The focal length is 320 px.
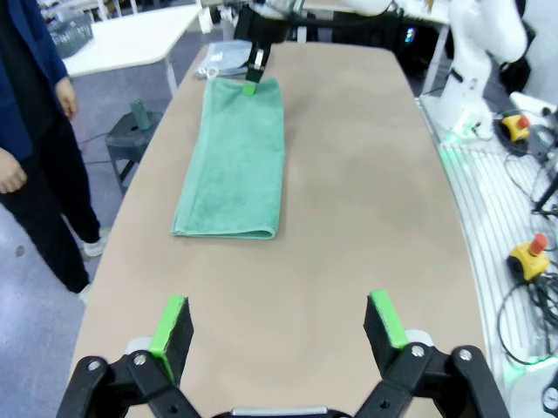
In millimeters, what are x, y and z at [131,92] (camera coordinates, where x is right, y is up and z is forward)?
(-1239, 1031, 2338)

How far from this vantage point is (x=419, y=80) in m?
2.277

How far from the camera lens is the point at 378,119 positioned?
64.9 centimetres

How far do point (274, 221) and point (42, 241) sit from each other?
2.980ft

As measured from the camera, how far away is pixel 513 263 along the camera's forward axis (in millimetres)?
567

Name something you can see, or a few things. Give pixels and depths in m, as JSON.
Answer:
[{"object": "green towel", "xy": [234, 157], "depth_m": 0.580}]

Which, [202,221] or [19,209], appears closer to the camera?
[202,221]

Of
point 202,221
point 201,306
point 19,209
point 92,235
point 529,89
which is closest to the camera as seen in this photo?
point 201,306

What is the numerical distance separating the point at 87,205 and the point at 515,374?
59.48 inches

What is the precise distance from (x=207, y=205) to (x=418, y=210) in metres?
0.355

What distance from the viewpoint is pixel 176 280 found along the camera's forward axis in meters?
0.439

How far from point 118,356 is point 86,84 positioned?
3.085 m

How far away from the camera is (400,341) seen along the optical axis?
98 mm

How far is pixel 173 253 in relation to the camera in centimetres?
46.5

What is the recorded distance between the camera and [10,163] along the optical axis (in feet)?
1.903

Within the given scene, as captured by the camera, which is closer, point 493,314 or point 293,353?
point 293,353

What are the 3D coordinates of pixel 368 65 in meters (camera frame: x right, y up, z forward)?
(0.254, 0.420, 0.799)

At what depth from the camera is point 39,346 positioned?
1.158 meters
